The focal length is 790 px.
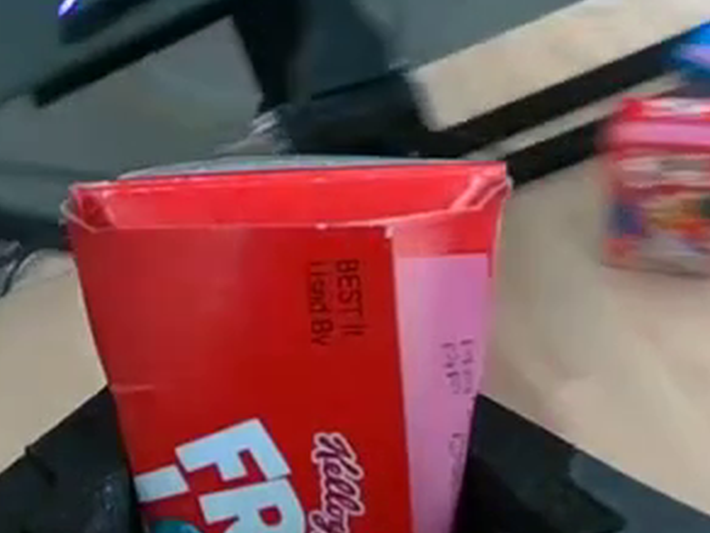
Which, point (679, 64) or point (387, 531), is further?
point (679, 64)

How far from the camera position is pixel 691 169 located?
512mm

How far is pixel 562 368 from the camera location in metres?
0.56

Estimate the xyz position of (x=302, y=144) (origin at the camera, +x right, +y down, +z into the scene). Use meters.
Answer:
(-0.039, -0.087, 0.568)

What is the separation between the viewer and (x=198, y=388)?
2.82 inches

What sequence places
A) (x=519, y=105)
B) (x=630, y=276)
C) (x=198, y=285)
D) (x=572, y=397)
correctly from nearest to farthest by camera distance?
(x=198, y=285) < (x=572, y=397) < (x=630, y=276) < (x=519, y=105)

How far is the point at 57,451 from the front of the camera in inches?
2.79

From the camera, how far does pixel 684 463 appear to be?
1.668 feet

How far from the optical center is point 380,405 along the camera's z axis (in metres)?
0.07

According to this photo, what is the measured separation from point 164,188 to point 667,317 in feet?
1.80

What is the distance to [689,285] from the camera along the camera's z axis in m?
0.58

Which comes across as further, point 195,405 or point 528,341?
point 528,341

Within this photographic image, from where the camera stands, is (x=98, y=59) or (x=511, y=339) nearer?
(x=511, y=339)

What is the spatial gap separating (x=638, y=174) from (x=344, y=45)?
0.21 meters

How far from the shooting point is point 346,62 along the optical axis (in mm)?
550

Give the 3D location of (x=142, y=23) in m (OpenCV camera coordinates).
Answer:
(-0.240, -0.275, 0.860)

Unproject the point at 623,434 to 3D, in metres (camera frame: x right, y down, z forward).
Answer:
(0.162, 0.103, 0.526)

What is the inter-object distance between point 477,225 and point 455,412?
17 millimetres

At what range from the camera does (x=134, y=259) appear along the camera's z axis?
6.9 centimetres

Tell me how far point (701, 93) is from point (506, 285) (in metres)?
0.18

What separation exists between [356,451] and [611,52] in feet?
2.41

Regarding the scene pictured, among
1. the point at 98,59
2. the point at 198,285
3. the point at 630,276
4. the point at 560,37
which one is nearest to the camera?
the point at 198,285

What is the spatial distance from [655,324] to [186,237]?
54.4cm
